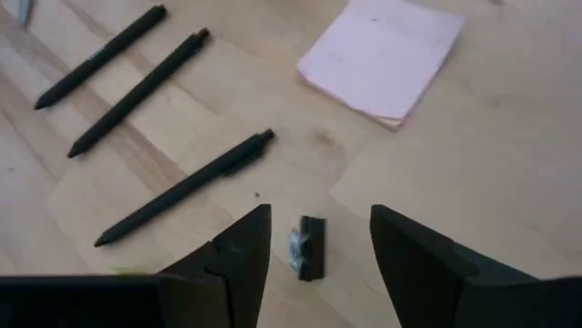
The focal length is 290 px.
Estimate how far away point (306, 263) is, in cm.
16.1
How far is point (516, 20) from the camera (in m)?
0.177
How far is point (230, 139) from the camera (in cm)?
20.4
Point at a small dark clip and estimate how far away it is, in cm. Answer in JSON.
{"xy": [310, 246], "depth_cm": 16.5}
